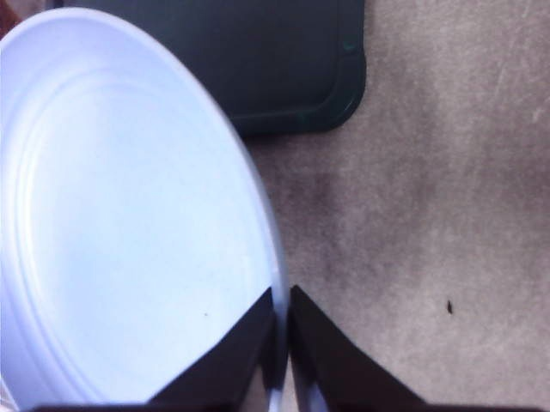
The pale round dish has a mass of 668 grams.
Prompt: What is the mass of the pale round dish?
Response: The pale round dish has a mass of 668 grams.

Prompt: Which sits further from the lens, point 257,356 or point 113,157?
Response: point 113,157

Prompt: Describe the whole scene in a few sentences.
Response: A shallow, pale round dish is tilted on the left, close to the camera, above a mottled brownish-grey surface. Behind it at the top is a dark object with a rounded corner. Dark, blurry gripper fingers reach in from the bottom and appear to be holding the dish's edge.

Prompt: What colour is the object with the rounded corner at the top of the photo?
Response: Very dark green, almost black

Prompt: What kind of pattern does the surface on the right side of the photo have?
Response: Mottled and speckled

